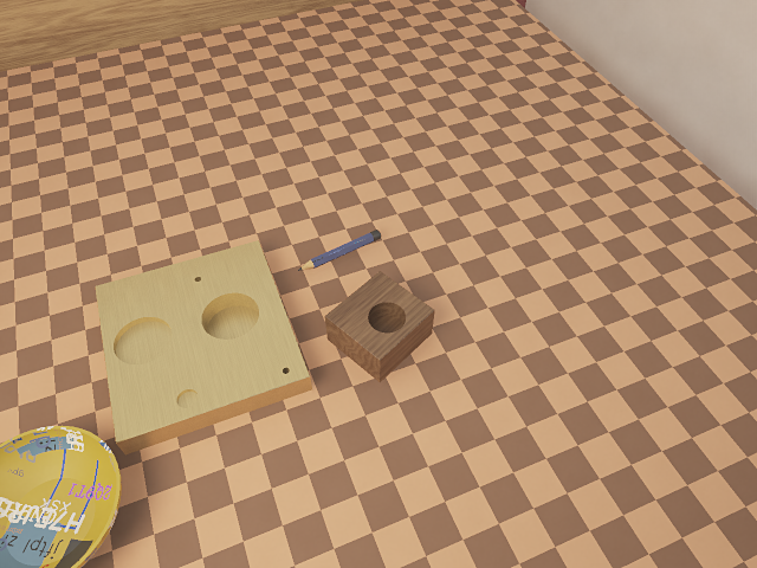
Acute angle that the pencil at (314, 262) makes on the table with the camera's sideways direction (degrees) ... 32°
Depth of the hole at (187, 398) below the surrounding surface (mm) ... 4 mm
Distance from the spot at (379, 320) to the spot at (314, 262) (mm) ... 93 mm
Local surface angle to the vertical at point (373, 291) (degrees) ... 90°
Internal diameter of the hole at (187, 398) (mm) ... 16 mm
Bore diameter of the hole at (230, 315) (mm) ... 49 mm
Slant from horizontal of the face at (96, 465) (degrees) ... 43°
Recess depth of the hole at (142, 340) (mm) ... 6 mm
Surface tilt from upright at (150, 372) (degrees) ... 90°
